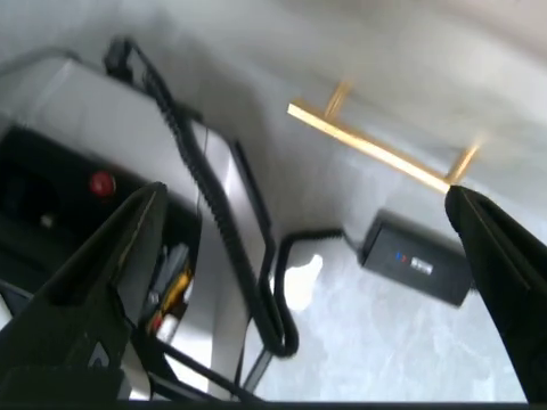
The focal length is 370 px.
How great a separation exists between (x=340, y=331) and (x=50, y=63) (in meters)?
0.650

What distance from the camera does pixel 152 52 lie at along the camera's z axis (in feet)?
2.223

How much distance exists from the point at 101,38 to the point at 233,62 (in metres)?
0.247

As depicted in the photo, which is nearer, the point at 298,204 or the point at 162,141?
the point at 162,141

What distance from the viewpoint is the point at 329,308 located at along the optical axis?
2.354 feet

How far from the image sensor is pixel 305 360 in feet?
2.458

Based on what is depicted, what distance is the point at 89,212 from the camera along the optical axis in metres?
0.458

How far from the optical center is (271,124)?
66.9 cm

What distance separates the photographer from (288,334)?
1.687ft

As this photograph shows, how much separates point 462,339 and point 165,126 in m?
0.669

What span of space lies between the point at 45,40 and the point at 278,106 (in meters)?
0.452

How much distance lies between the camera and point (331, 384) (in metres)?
0.759

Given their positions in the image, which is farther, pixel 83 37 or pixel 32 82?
pixel 83 37

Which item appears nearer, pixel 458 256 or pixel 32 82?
pixel 32 82

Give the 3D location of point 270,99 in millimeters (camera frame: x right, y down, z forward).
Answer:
(-5, -190, 660)

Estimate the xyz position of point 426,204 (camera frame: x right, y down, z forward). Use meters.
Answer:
(0.282, -0.001, 0.668)

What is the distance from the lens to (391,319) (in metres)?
0.711

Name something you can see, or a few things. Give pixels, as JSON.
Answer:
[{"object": "pale panel", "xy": [421, 108]}]
